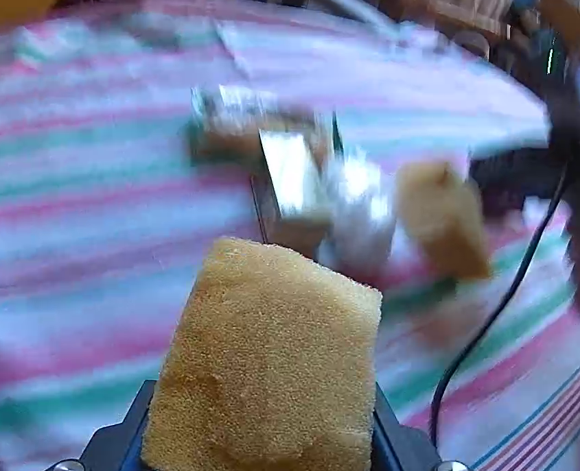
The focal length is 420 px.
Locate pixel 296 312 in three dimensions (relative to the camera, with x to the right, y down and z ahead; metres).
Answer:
(0.002, 0.020, 0.106)

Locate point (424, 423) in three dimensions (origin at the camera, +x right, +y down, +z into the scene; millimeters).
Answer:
(68, 91, 186)

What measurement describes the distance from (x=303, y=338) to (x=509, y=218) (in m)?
0.314

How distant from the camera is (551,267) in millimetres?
315

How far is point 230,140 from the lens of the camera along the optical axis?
10.85 inches

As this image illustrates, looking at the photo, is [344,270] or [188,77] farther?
[188,77]

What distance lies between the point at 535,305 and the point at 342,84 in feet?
0.931

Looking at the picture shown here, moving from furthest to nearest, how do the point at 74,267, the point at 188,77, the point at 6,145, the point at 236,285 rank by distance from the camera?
the point at 188,77 → the point at 6,145 → the point at 74,267 → the point at 236,285

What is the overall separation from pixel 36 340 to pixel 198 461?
0.120 meters

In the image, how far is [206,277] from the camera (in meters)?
0.110

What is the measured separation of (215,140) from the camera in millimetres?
274

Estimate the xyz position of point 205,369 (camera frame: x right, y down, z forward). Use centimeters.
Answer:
(-2.0, 3.1, 9.4)

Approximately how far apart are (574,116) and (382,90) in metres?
0.268

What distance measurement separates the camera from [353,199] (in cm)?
23.6

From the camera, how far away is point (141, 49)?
0.363 meters

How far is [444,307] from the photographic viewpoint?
0.245 m

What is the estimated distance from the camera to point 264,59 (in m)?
0.409

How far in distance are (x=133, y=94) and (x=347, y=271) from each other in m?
0.220

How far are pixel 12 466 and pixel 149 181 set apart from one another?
0.180m

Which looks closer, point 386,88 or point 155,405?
point 155,405

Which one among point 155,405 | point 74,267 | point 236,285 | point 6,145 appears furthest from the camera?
point 6,145

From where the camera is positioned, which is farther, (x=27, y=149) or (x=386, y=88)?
(x=386, y=88)

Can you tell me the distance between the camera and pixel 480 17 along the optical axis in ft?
3.577
